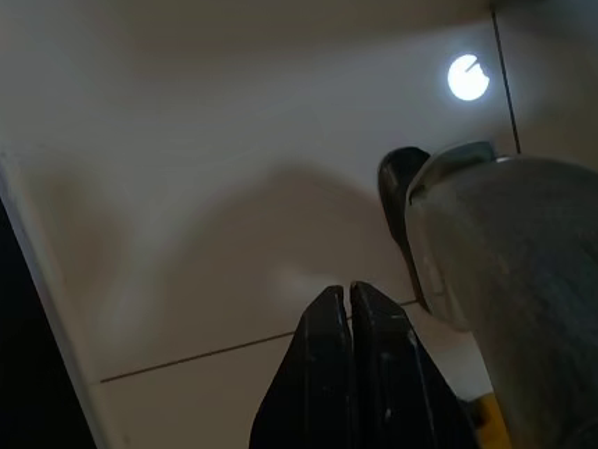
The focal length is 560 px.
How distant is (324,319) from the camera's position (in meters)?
0.093

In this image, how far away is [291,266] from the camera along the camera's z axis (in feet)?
2.044

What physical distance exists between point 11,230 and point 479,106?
515mm

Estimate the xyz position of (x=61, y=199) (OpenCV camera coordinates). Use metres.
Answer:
(-0.257, -0.027, 0.608)

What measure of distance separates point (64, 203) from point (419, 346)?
592 millimetres

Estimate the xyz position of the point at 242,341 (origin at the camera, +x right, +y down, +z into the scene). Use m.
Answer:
(-0.065, 0.135, 0.636)

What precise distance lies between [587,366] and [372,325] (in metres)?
0.048

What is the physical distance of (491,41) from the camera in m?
0.581

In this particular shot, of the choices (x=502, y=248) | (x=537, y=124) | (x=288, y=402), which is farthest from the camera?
(x=537, y=124)

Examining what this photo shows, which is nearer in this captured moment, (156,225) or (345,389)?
(345,389)

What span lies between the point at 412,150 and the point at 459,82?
8.7 centimetres

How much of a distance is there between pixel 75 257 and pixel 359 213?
31.9 centimetres

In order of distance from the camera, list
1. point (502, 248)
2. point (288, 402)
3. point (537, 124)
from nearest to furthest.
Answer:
1. point (288, 402)
2. point (502, 248)
3. point (537, 124)

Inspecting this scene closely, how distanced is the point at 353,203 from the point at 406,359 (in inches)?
21.15

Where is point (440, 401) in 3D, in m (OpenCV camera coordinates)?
(0.020, 0.024, 0.075)

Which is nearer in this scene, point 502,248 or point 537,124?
point 502,248

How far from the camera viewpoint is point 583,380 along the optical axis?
10.2 centimetres

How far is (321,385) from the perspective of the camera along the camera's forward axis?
0.251 feet

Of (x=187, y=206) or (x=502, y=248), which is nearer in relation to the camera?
(x=502, y=248)

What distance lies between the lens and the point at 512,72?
58.8 centimetres

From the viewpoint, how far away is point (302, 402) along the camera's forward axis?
0.074 m

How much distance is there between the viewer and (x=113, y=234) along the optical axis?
2.023 ft

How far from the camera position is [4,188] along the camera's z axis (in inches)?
23.74
